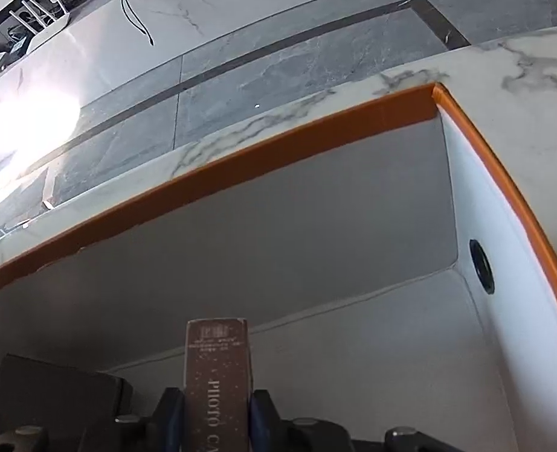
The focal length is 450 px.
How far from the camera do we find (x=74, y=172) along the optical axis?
4.294 feet

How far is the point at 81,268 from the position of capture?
18.4cm

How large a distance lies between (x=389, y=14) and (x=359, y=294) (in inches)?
46.42

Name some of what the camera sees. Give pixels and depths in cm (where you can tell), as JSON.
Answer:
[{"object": "dark grey box", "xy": [57, 399]}, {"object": "photo card box", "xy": [217, 417], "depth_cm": 11.3}]

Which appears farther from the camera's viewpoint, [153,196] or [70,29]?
[70,29]

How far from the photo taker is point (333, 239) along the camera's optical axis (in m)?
0.193

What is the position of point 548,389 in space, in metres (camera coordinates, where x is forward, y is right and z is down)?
(0.111, 0.083, 0.044)

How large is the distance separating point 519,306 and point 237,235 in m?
0.110

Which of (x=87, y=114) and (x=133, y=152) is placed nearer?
(x=133, y=152)

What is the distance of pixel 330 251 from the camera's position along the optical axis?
199 mm

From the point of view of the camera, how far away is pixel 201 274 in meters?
0.199

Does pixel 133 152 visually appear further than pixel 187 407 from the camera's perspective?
Yes

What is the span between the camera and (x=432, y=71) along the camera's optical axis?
0.326m

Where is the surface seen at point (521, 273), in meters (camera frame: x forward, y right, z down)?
(0.117, 0.070, 0.011)

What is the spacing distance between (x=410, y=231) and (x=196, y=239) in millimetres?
93

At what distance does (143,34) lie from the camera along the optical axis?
4.550ft

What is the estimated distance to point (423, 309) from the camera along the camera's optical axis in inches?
8.47
